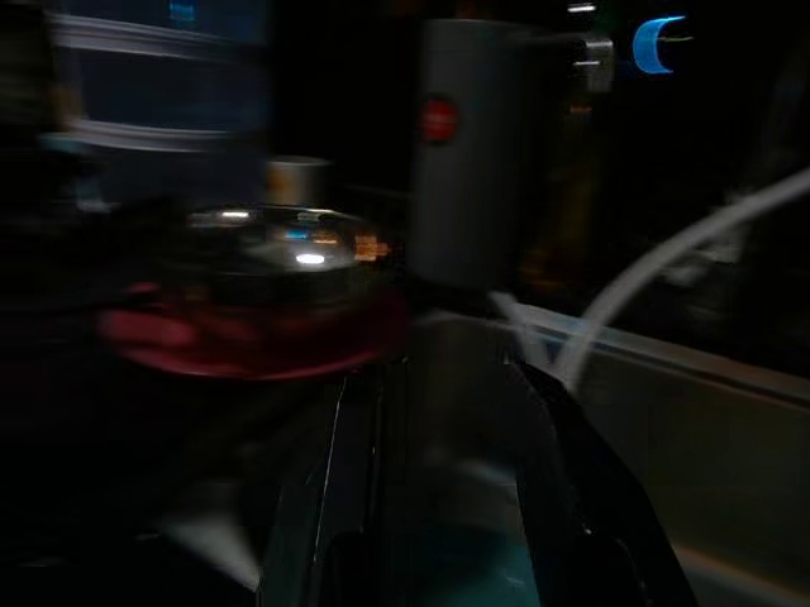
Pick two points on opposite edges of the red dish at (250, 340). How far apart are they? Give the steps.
True span ≈ 18.5 cm
Opposite edges: (114, 348), (404, 332)
Span in the image = √((404 - 114)² + (348 - 332)²) = 290 px
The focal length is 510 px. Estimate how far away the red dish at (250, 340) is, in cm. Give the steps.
Depth = focal length × true span / span in the image = 510 × 18.5 / 290 = 32.5 cm
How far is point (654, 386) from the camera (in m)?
0.451
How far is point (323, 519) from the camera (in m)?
0.067
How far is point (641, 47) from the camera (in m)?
0.487
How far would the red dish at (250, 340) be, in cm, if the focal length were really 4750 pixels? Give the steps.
Depth = focal length × true span / span in the image = 4750 × 18.5 / 290 = 303.0 cm
